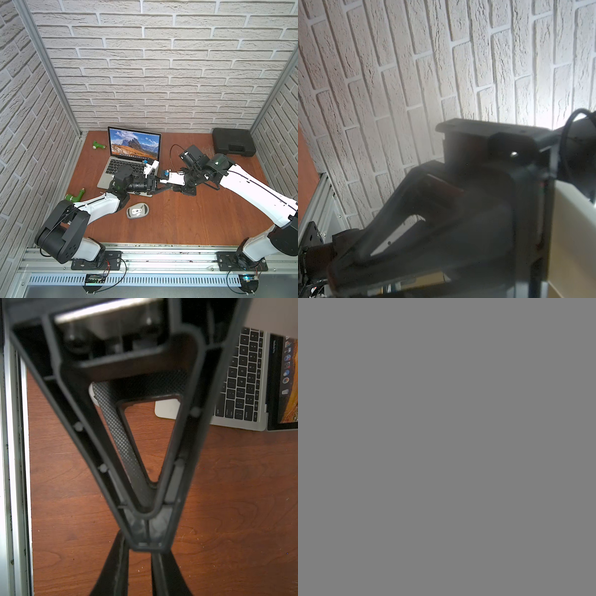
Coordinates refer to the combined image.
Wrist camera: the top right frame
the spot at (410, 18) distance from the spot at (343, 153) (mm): 368
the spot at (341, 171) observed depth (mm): 670
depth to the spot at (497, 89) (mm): 699
